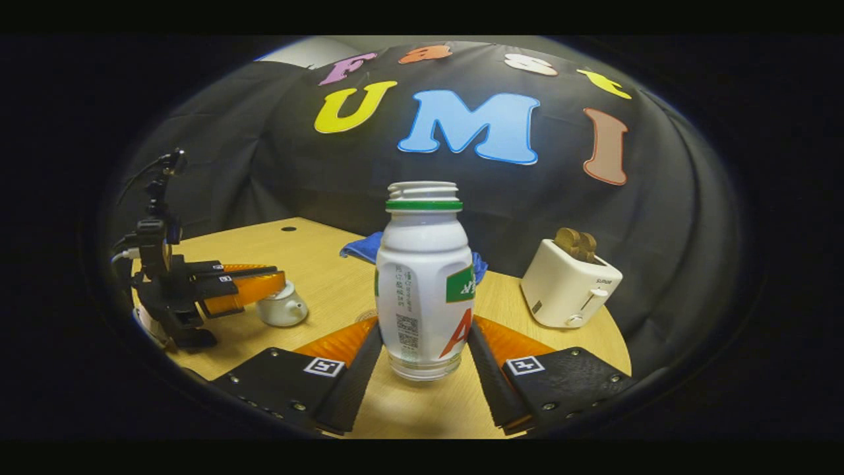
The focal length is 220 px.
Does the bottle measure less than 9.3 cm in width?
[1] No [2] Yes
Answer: [2]
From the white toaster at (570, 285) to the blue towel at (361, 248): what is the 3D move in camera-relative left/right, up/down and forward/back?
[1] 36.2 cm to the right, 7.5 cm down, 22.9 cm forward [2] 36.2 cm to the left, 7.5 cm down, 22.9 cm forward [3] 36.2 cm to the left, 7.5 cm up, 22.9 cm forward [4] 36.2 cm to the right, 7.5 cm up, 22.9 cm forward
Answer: [3]
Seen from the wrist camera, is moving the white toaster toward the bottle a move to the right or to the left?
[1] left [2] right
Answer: [1]
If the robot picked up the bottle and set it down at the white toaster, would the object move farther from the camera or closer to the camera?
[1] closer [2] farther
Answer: [2]
